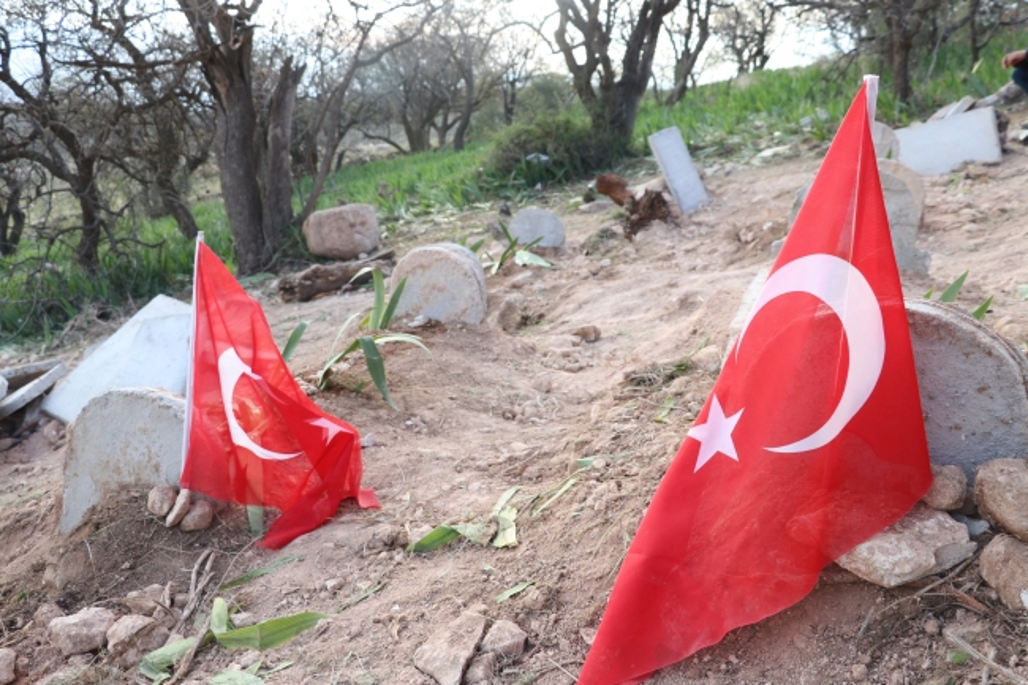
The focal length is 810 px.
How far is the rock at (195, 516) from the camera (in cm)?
286.7
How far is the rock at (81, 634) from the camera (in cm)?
240.2
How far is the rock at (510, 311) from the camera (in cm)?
555.1
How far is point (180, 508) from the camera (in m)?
2.863
